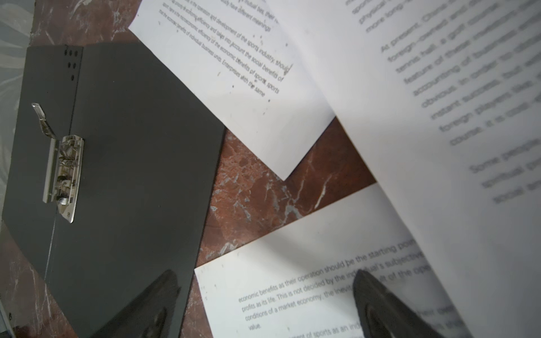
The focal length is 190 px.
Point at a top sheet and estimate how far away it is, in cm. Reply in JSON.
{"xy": [222, 45], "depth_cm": 14.3}
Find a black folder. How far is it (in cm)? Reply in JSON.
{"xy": [110, 96], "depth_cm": 21.0}
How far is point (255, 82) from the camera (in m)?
0.129
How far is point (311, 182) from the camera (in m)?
0.110
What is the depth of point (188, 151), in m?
0.153
